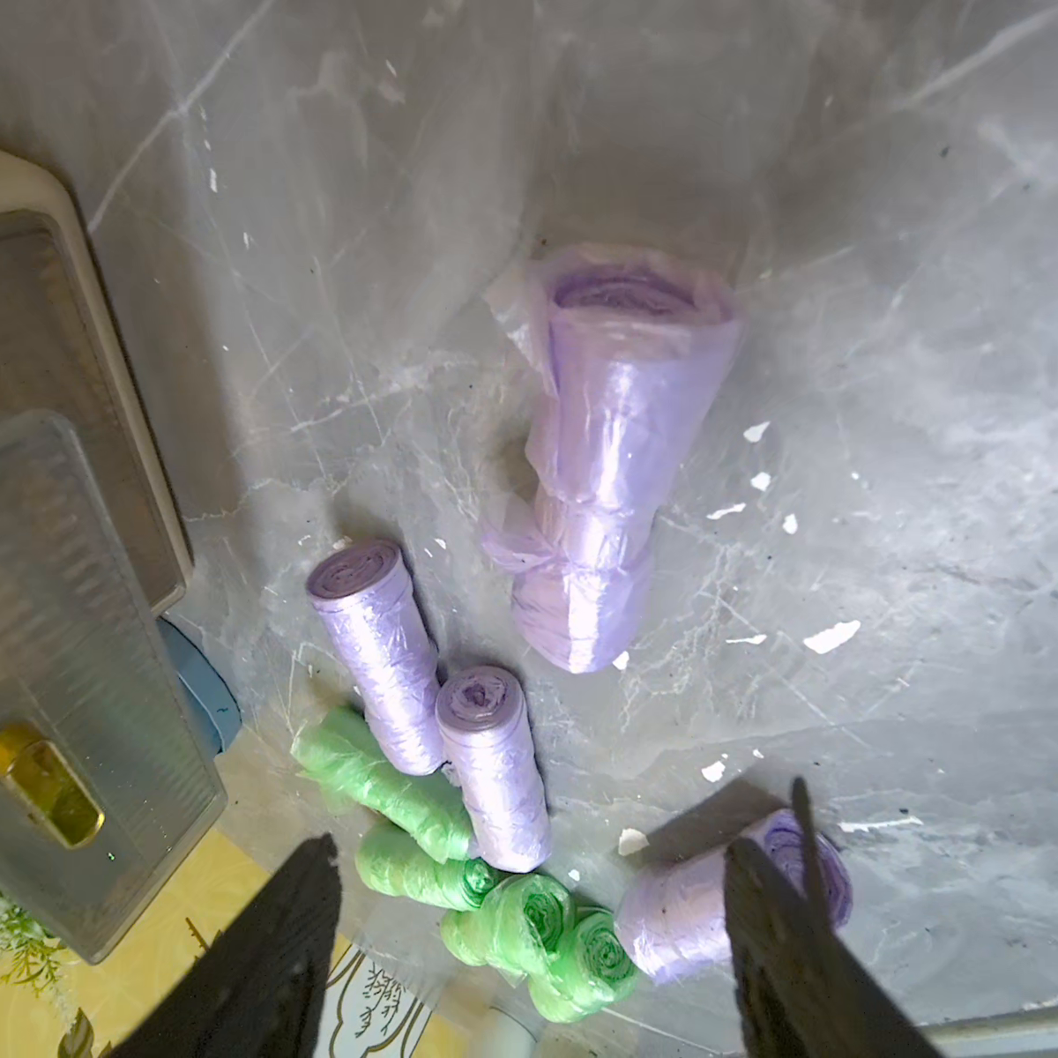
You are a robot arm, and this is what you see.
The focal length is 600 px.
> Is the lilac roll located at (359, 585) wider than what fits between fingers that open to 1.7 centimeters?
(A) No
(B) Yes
(B)
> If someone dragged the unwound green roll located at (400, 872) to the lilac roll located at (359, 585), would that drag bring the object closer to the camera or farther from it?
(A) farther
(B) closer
(B)
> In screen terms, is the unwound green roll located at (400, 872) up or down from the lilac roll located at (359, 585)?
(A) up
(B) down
(B)
